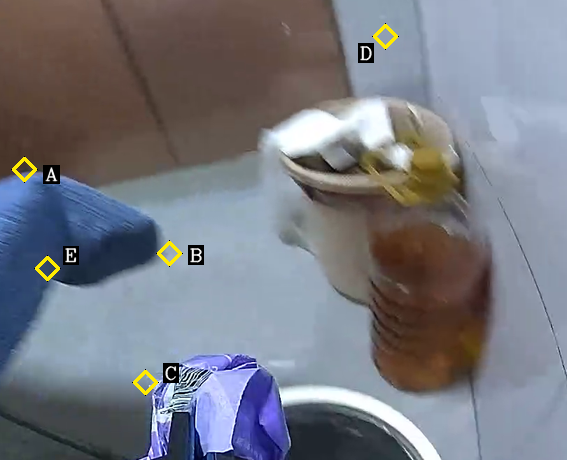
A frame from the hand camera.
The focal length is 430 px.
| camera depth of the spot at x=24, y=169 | 1.099m |
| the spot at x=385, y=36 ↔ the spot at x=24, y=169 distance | 1.021m |
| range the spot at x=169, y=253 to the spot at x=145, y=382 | 0.361m |
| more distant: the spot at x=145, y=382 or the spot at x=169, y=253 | the spot at x=169, y=253 |
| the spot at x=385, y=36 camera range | 0.699m |
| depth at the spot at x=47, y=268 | 0.334m |
